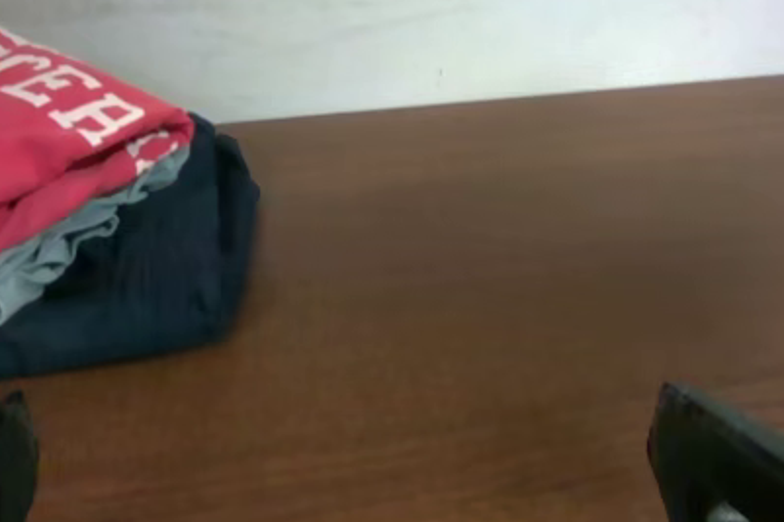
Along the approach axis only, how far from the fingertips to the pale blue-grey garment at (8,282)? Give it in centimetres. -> 19.5 cm along the approach axis.
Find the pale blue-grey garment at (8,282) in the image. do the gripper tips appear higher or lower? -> In the image, the gripper tips appear lower than the pale blue-grey garment at (8,282).
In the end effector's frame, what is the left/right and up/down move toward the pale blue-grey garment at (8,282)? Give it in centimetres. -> Shift 17.1 cm left and 10.7 cm down.
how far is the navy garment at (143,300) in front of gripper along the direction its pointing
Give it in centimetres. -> Around 20.7 cm to go.
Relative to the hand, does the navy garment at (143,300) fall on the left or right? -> Left, as far as I can tell.
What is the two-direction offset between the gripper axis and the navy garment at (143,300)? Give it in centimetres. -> Move 10.8 cm left and 12.6 cm down.
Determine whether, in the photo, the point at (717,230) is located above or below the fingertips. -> The point at (717,230) appears above the fingertips in the photo.
